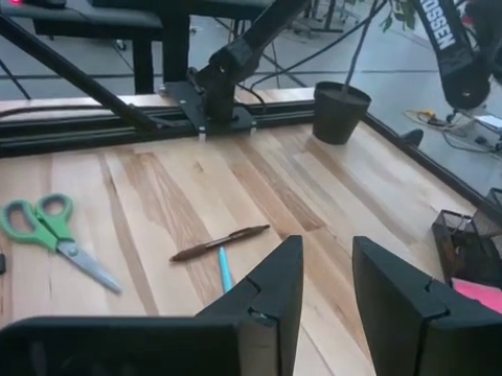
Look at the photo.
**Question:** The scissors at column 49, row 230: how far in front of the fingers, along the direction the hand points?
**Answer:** Looking down the gripper's axis, the fingertips are behind the scissors at column 49, row 230 by 10.4 in.

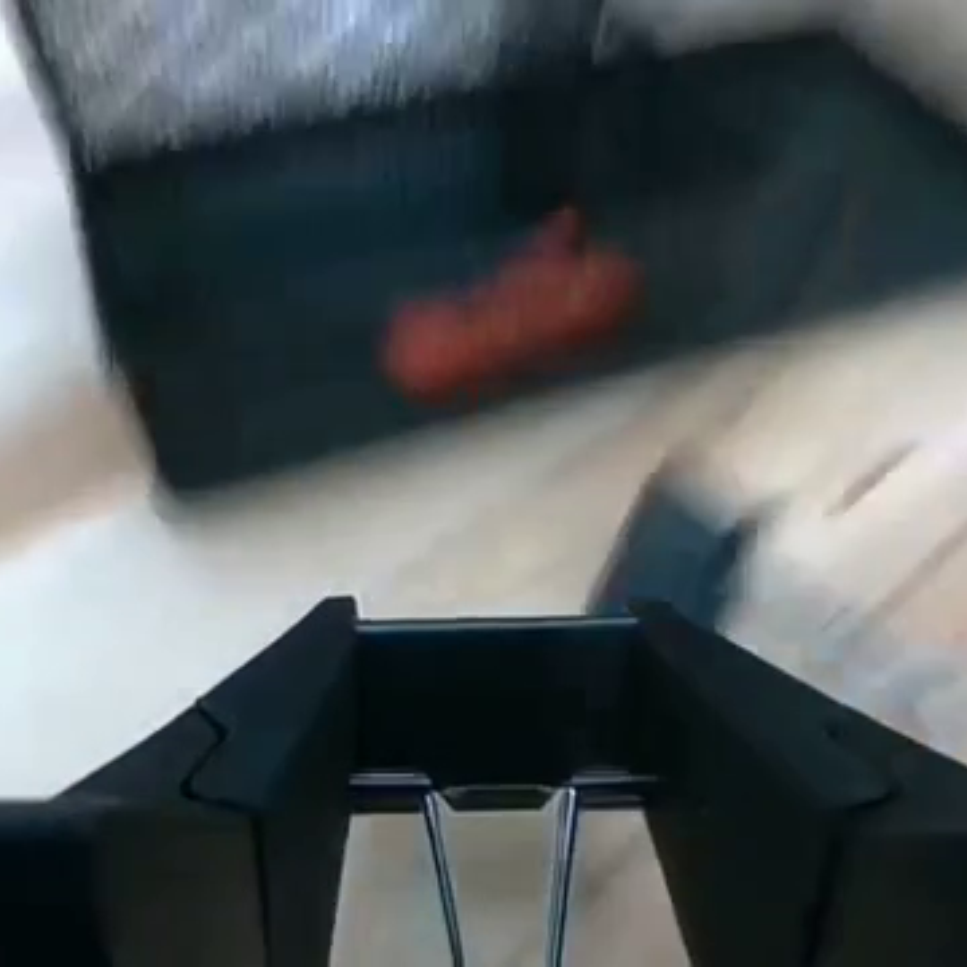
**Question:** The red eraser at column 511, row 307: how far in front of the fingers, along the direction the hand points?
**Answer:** Looking down the gripper's axis, the fingertips are behind the red eraser at column 511, row 307 by 3.5 in.

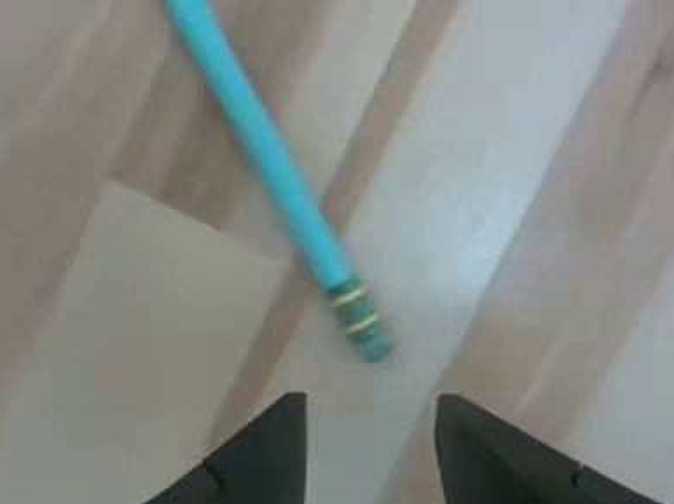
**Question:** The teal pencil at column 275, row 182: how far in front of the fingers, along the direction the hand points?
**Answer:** Looking down the gripper's axis, the fingertips are behind the teal pencil at column 275, row 182 by 1.2 in.

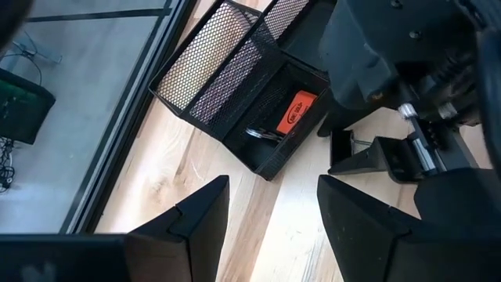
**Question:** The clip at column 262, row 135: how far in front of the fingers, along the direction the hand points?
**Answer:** Looking down the gripper's axis, the fingertips are behind the clip at column 262, row 135 by 5.7 in.

